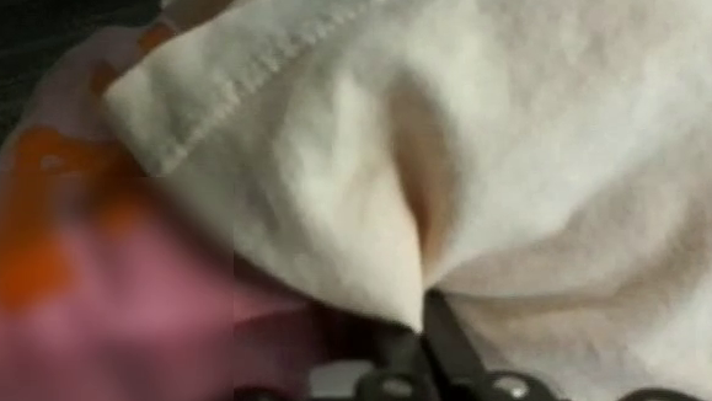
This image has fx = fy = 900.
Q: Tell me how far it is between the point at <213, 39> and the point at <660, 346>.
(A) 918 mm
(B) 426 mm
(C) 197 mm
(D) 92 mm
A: D
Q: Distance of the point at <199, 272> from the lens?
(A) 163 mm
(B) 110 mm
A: A
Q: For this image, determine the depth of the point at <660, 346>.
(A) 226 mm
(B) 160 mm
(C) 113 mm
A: B
